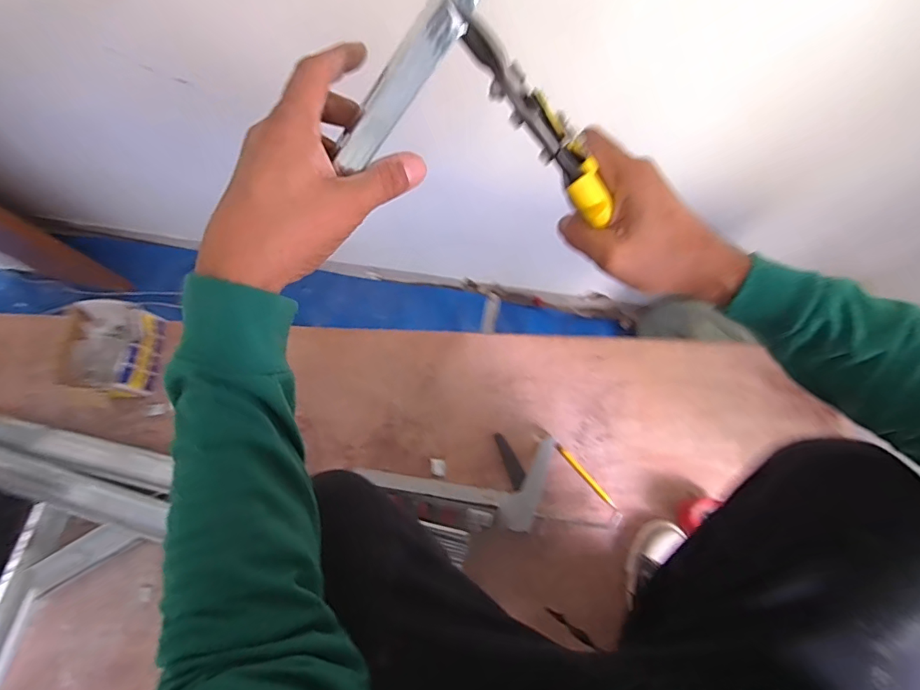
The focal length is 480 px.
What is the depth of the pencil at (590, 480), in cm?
74.5
